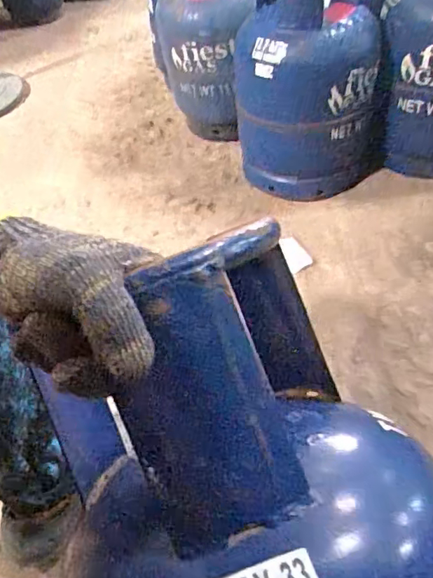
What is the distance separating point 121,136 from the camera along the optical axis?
5.184 ft

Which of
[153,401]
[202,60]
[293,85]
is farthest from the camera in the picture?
[202,60]

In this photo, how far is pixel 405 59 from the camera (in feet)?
3.666

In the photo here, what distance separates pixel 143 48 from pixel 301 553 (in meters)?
2.144

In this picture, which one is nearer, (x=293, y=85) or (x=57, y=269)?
(x=57, y=269)

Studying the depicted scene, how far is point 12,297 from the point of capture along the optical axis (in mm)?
279

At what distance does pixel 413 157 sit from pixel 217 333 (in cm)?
115.5

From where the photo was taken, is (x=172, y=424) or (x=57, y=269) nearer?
(x=57, y=269)

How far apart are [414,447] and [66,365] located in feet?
0.851

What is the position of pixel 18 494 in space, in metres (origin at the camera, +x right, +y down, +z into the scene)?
(-0.235, 0.242, 0.597)

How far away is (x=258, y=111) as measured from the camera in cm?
121.8

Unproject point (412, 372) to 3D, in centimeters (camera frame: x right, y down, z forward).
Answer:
(32.4, 13.8, 90.9)

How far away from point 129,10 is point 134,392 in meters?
2.546

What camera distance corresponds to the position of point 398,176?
1.319m

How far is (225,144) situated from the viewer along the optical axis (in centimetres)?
147.7

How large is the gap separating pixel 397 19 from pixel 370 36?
123 millimetres

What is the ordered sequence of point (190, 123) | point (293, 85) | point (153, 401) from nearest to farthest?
point (153, 401) → point (293, 85) → point (190, 123)

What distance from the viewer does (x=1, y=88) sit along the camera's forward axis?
1.693 m

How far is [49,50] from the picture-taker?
2.159 meters

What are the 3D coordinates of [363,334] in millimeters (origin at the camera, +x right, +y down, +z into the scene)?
(263, 81, 973)

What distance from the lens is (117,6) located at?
98.82 inches

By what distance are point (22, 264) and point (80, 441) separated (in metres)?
0.241

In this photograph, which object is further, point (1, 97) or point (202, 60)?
point (1, 97)
